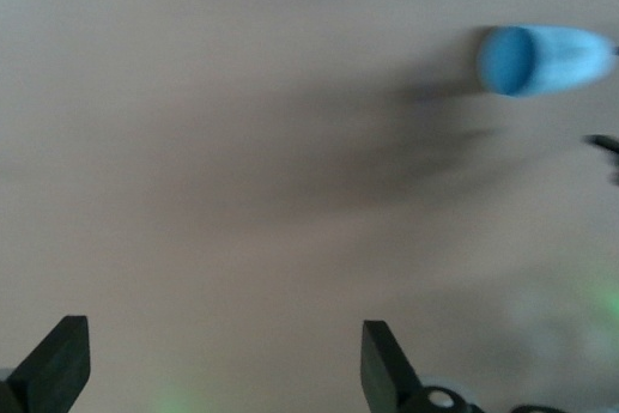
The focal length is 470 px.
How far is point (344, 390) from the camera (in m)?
0.71
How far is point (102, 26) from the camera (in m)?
0.42
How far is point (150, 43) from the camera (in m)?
0.44
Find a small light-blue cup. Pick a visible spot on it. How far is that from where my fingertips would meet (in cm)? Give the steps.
Where the fingertips would meet: at (226, 345), depth ≈ 16.4 cm
Small light-blue cup: at (523, 60), depth ≈ 50.0 cm
Ahead = object depth − fingertip depth = 50.0 − 16.4 = 33.6 cm
Right of the fingertips ≈ 30.2 cm
Down from the fingertips ≈ -18.2 cm
Straight-line distance = √(ahead² + right² + down²) = √(33.6² + 30.2² + (-18.2)²) = 48.7 cm
